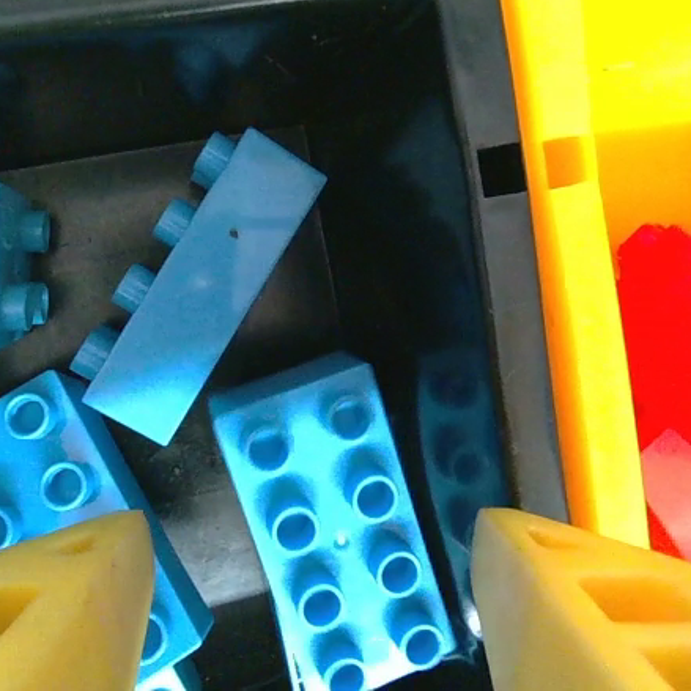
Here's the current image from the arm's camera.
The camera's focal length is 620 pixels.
direction to move the yellow plastic bin at <672, 7> to reach the blue lego at <148, 372>, left or right: left
The answer for where the blue lego at <148, 372> is vertically in the image relative to the yellow plastic bin at <672, 7> is down.
